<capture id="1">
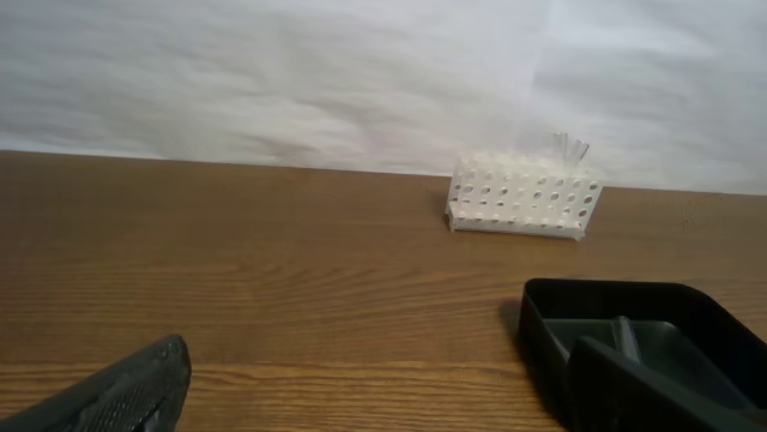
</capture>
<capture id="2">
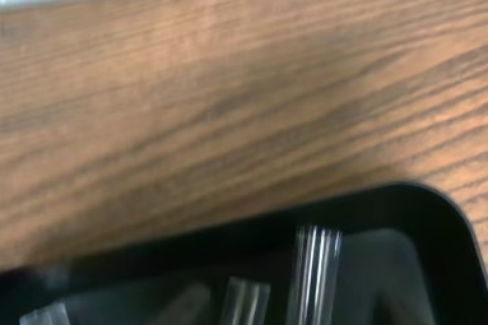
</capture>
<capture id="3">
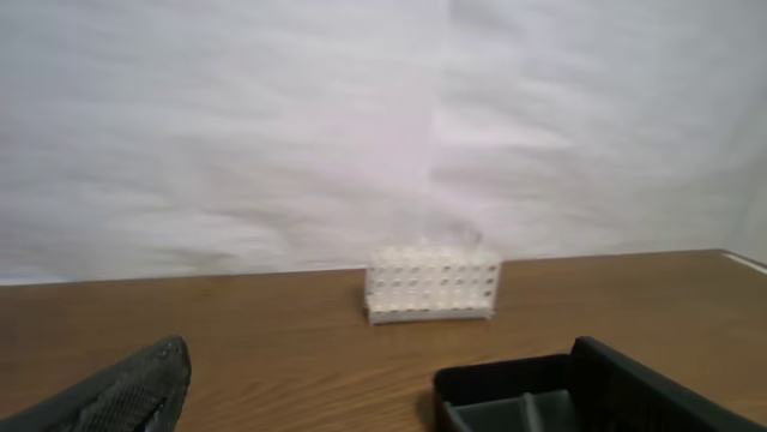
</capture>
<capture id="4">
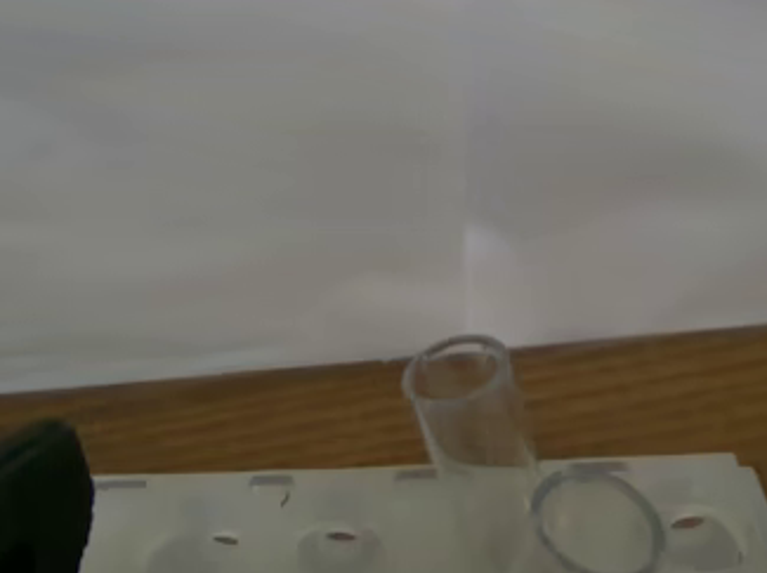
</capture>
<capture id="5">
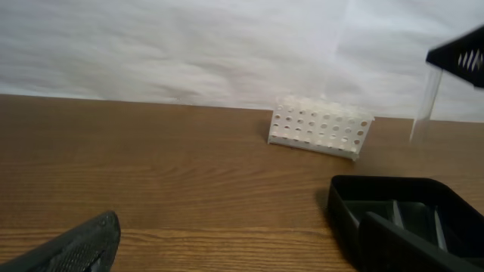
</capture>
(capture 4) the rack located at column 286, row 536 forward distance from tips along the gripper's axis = 25 mm
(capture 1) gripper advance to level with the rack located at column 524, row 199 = 385 mm
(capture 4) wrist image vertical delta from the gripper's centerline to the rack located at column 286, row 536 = 43 mm down
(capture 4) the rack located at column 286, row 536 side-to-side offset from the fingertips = 30 mm to the left
